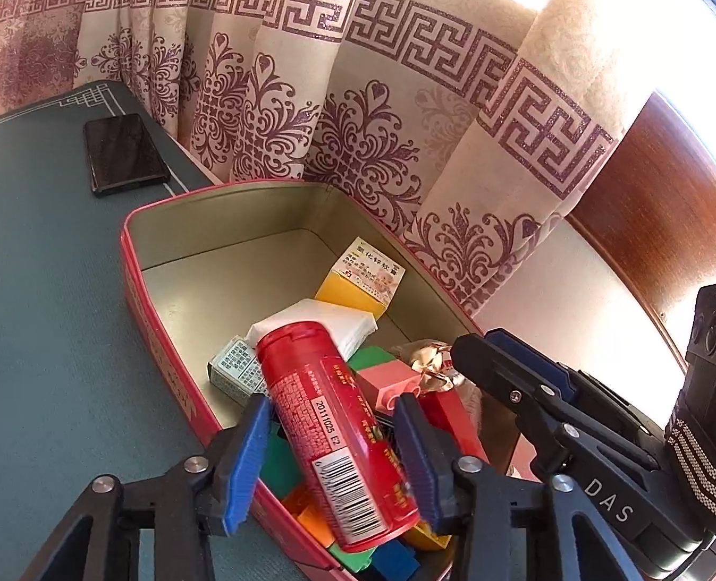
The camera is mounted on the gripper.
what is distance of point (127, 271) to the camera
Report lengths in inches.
I'd estimate 5.5 inches.
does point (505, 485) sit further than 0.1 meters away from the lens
No.
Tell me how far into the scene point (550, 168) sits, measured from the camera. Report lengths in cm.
Close to 14.6 centimeters.
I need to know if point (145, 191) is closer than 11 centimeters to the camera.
No.
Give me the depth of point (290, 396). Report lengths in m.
Approximately 0.106 meters.
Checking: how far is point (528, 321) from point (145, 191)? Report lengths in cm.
Somewhere around 34.1 centimeters.
